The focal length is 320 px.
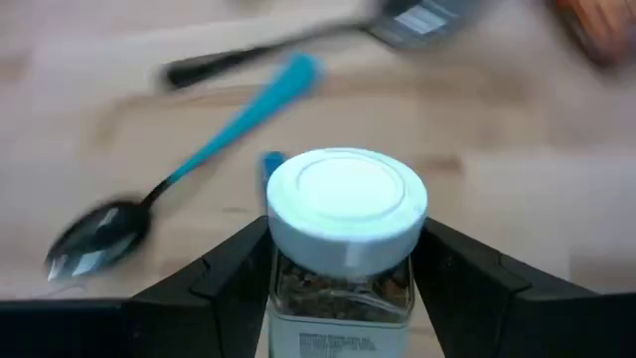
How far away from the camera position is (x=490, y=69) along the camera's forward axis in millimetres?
159

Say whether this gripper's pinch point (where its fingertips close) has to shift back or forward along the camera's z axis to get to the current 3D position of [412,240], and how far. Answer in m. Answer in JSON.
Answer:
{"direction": "back", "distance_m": 0.025}

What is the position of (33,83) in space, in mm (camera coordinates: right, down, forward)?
(-226, -75, 257)

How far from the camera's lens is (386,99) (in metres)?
0.173

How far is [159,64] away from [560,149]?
0.240m

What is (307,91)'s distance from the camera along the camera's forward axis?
0.187 metres

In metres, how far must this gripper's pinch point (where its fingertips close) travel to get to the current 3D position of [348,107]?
0.090

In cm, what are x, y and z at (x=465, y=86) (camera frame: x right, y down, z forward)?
(7.5, -4.6, 16.2)

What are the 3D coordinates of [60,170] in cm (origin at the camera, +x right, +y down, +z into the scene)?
(-19.2, -0.5, 24.0)

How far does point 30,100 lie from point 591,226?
37.7cm

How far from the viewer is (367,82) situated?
17.7cm

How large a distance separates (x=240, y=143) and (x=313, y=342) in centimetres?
13.4

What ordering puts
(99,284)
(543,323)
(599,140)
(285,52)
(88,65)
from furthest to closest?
(88,65) > (99,284) > (285,52) > (599,140) > (543,323)

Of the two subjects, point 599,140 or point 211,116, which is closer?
point 599,140

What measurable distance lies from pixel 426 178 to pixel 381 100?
0.048 meters

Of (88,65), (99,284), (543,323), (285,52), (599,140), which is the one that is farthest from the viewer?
(88,65)

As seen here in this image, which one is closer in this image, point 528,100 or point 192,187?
point 528,100

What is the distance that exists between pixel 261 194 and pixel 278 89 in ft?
0.202

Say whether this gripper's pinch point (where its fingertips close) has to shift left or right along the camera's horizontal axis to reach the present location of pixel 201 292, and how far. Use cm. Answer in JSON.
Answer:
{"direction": "left", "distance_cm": 3.2}

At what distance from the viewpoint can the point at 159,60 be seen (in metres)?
0.221

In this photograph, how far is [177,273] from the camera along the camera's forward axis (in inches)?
2.69

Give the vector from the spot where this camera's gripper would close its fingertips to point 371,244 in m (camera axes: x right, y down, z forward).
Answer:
(0.003, -0.002, -0.030)

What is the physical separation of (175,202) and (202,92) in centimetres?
7.2

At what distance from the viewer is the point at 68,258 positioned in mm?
194

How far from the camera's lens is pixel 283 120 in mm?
190

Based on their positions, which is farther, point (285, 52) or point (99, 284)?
point (99, 284)

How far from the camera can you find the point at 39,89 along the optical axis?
0.254 metres
